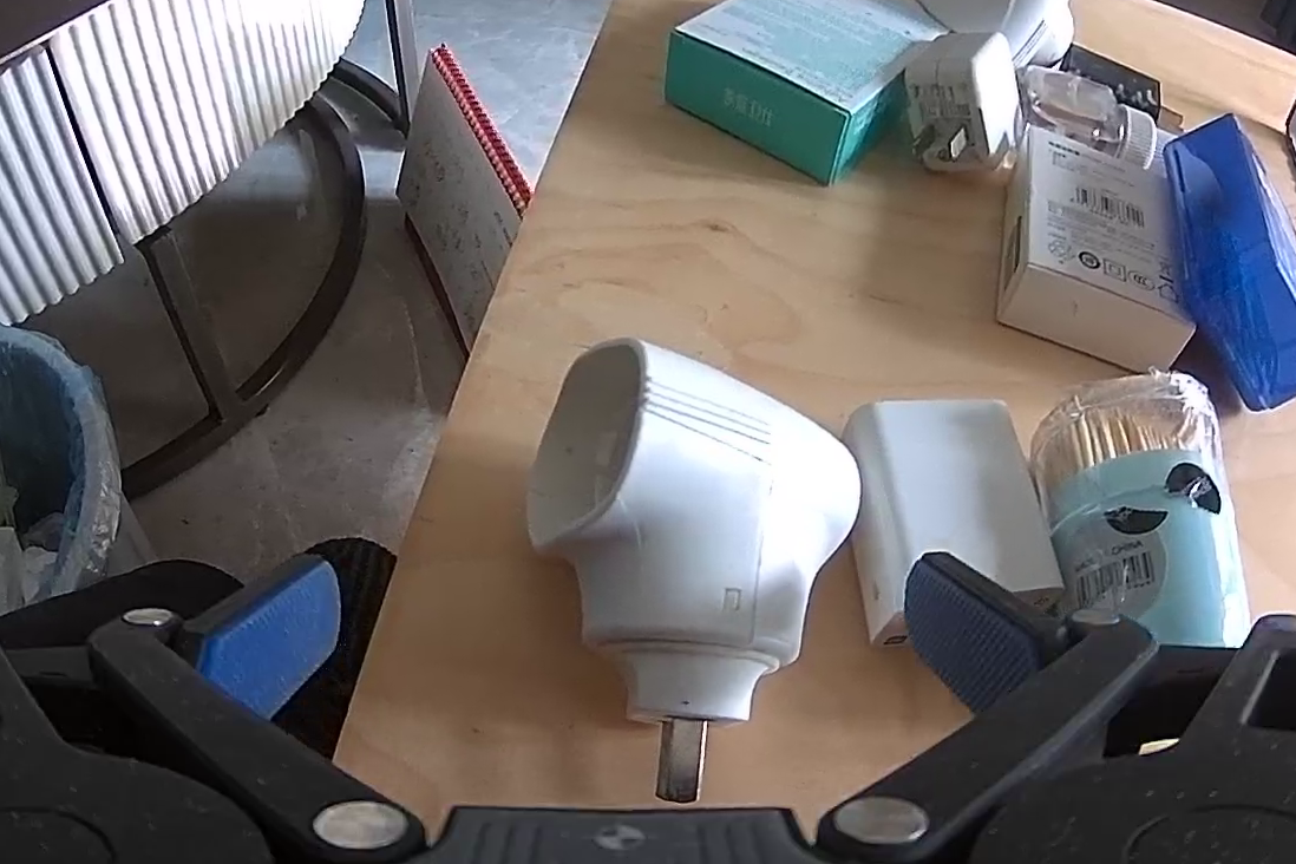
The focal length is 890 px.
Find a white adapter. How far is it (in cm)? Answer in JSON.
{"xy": [691, 501], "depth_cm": 14.0}
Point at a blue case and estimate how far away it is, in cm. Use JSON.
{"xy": [1249, 293], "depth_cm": 19.5}
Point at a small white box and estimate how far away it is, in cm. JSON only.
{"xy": [1085, 276], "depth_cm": 21.0}
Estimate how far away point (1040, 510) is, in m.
0.17
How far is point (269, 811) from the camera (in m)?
0.06
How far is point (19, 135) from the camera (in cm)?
35.7
